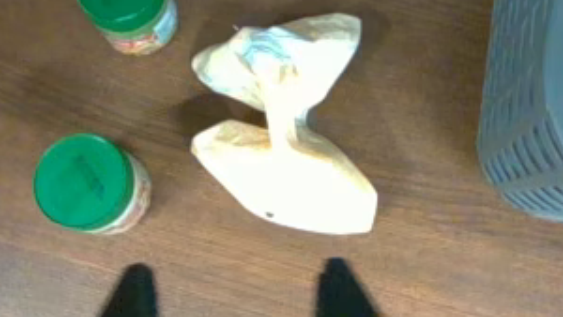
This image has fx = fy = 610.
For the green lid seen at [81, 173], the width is 0.067 meters.
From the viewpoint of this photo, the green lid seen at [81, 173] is 0.421 meters away.
